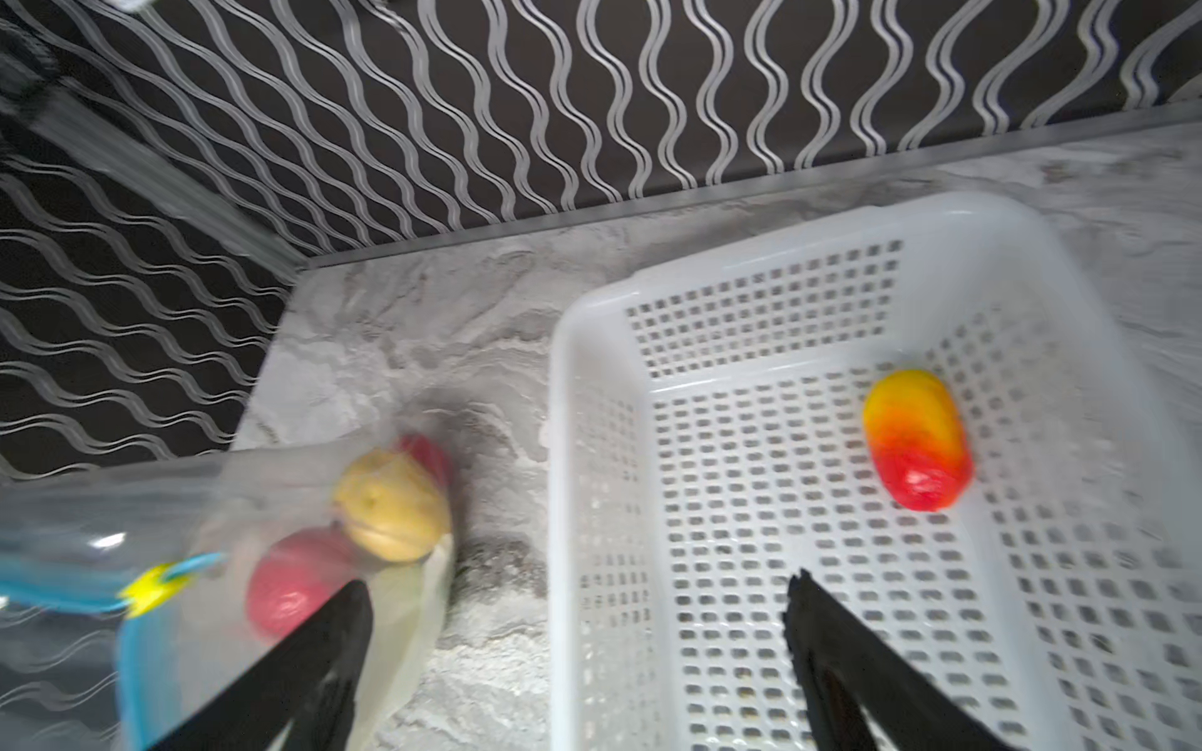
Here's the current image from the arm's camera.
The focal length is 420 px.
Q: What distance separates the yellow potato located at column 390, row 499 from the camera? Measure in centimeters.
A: 29.0cm
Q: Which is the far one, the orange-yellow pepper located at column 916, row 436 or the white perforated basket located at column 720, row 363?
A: the white perforated basket
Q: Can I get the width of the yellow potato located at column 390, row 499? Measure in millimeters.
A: 82mm
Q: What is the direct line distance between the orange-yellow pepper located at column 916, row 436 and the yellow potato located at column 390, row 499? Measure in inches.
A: 13.0in
